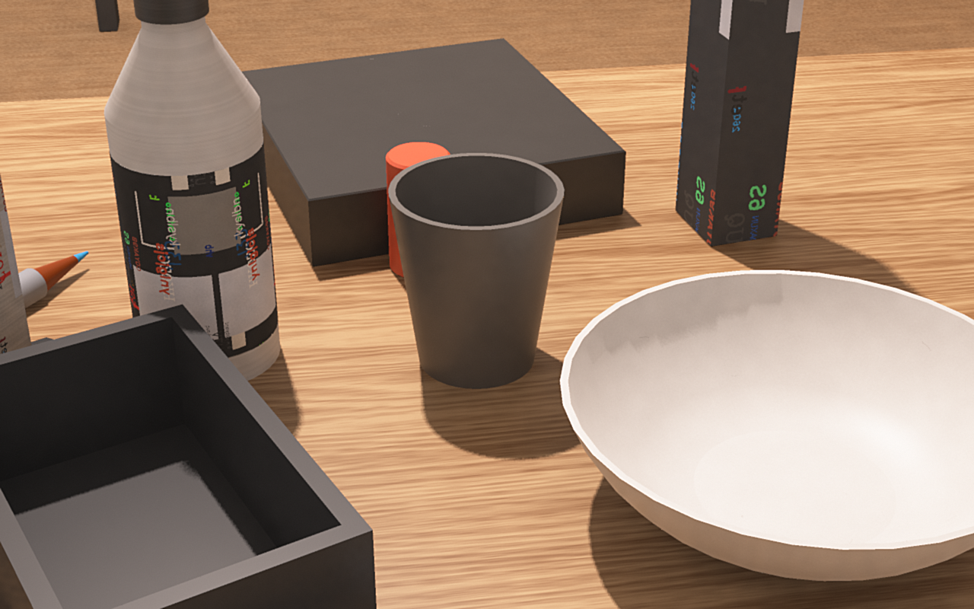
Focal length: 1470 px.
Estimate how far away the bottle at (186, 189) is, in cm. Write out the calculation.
Real size: about 6.3 cm
Opposite edges: (116, 196), (266, 183)
Size in the image = sqrt((266 - 116)^2 + (196 - 183)^2) = 151 px
Depth = focal length * real size / size in the image = 1470 * 6.3 / 151 = 61.3 cm
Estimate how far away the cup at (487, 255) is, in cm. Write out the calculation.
Real size: about 10.6 cm
Opposite edges: (469, 153), (511, 381)
Size in the image = sqrt((511 - 469)^2 + (381 - 153)^2) = 232 px
Depth = focal length * real size / size in the image = 1470 * 10.6 / 232 = 67.2 cm
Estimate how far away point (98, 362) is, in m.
0.593
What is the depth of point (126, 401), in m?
0.609
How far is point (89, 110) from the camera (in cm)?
93.3
